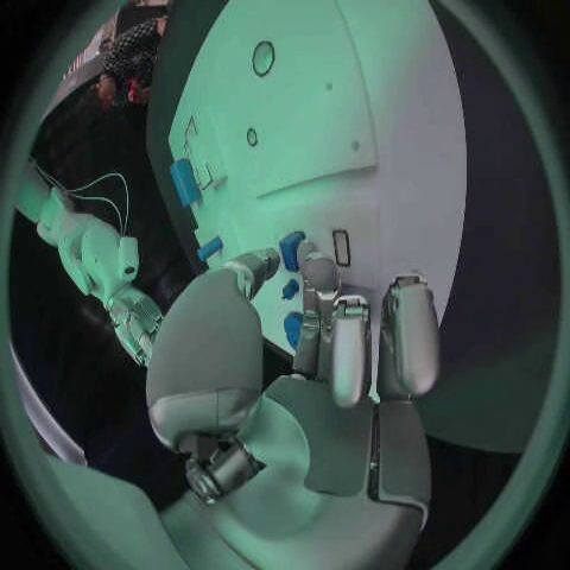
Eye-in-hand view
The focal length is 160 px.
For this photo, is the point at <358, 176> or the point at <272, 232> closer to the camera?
Pretty sure it's the point at <358, 176>.

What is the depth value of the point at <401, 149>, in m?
Roughly 0.060 m.

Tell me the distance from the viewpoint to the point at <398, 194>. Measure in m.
It's about 0.072 m away.

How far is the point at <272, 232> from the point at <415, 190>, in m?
The distance is about 0.122 m.

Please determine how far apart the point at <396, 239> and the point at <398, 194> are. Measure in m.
The distance is about 0.023 m.

